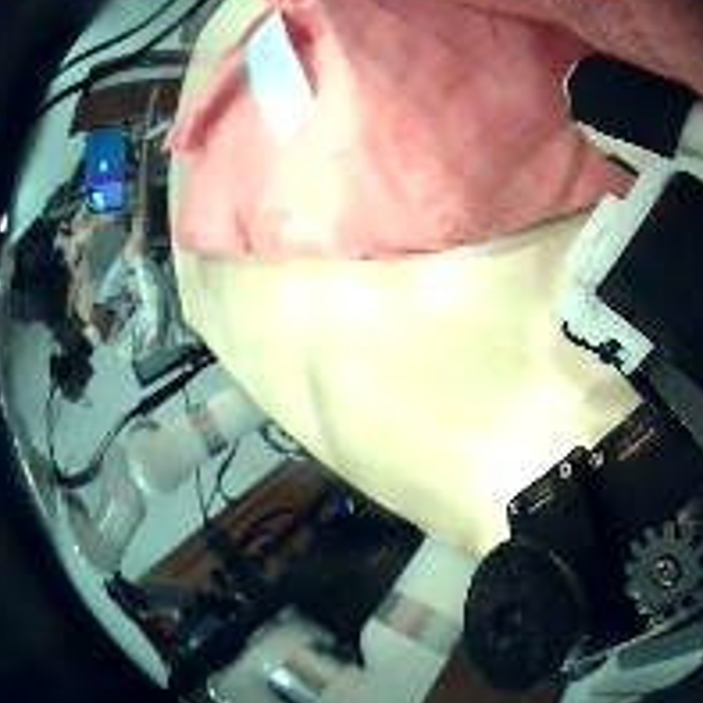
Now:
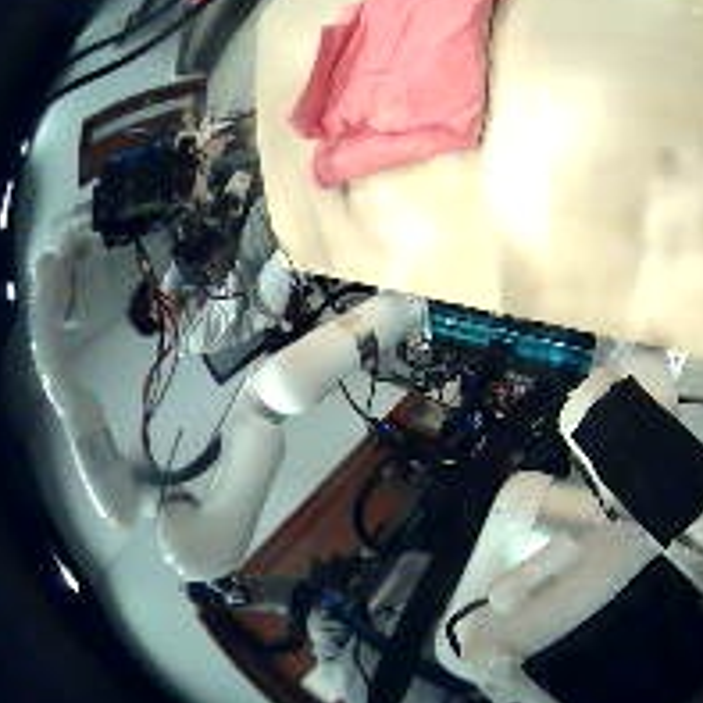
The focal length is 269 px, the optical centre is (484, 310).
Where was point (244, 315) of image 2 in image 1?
[167, 328]
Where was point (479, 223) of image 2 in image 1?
[285, 375]
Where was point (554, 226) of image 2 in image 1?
[343, 416]
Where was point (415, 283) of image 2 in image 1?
[255, 395]
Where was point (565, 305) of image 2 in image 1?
[368, 483]
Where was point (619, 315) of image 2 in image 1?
[419, 515]
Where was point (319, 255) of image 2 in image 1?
[197, 320]
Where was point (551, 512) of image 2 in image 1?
[300, 660]
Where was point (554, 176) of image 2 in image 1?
[335, 366]
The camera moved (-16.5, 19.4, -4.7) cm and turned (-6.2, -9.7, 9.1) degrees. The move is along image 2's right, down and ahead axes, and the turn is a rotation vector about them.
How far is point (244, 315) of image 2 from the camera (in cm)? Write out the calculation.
Match in image 1: (167, 328)
Lens distortion: too large to triangulate
Depth ≈ 110.5 cm
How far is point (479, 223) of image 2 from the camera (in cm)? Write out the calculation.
Match in image 1: (285, 375)
Lens distortion: too large to triangulate
Depth ≈ 35.3 cm
